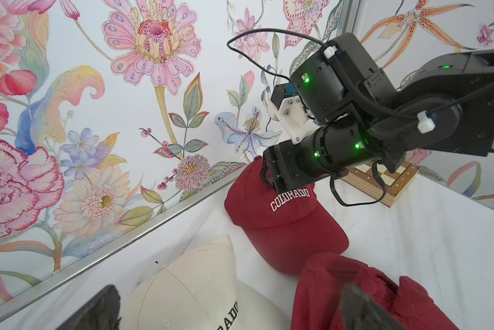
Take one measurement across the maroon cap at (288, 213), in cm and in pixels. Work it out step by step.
Physical size ≈ 14.5 cm
Edges: (252, 244), (314, 192)
Size in pixels = √((314 - 252)² + (244 - 192)²) = 81 px
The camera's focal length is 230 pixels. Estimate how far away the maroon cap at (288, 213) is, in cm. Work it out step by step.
Depth = focal length · physical size / size in pixels = 230 · 14.5 / 81 = 41.2 cm
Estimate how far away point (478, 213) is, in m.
0.43
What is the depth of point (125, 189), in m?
0.42
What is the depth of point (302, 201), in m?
0.40
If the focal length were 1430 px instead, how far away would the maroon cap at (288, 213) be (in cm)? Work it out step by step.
Depth = focal length · physical size / size in pixels = 1430 · 14.5 / 81 = 256.0 cm
